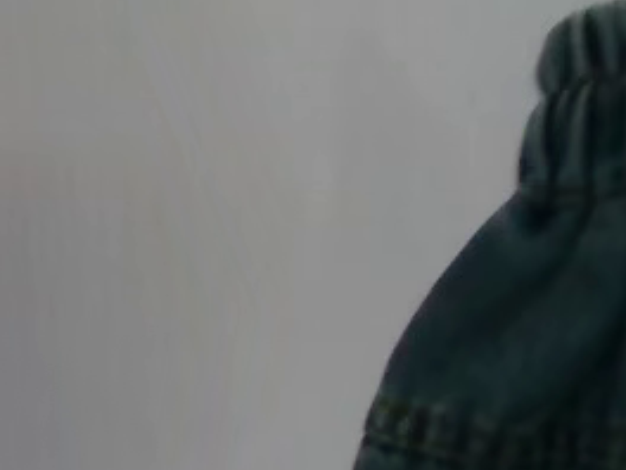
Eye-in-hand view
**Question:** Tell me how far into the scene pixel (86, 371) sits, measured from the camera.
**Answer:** 0.435 m

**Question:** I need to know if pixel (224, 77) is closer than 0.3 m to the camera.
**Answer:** nope

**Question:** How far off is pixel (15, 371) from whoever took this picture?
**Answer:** 0.413 m

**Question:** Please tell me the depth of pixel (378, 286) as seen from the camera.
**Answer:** 0.550 m

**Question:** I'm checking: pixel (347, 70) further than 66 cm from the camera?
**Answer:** nope

